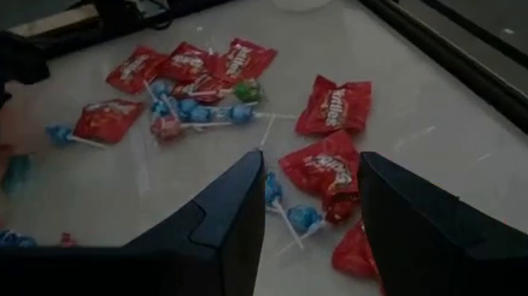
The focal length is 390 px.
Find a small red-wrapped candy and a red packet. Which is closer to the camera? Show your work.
Small red-wrapped candy: pixel (107, 118), depth: about 46.6 cm
Red packet: pixel (338, 110), depth: about 41.7 cm
Comparison: 41.7 < 46.6
Closer to the camera: red packet
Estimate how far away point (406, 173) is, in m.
0.090
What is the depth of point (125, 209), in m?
0.378
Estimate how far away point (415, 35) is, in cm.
49.8
